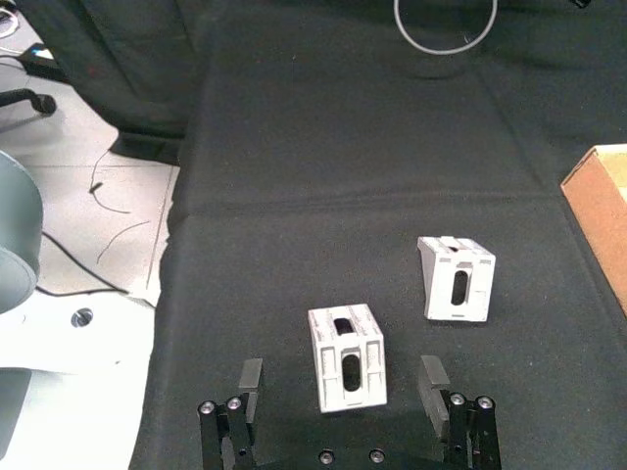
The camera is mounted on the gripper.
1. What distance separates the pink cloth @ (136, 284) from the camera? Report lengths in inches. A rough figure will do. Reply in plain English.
I can't find the pink cloth in this picture.
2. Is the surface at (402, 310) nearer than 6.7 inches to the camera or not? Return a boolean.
False
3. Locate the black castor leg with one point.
(24, 97)
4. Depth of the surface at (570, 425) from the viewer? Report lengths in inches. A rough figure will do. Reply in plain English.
Roughly 8 inches from the viewpoint.
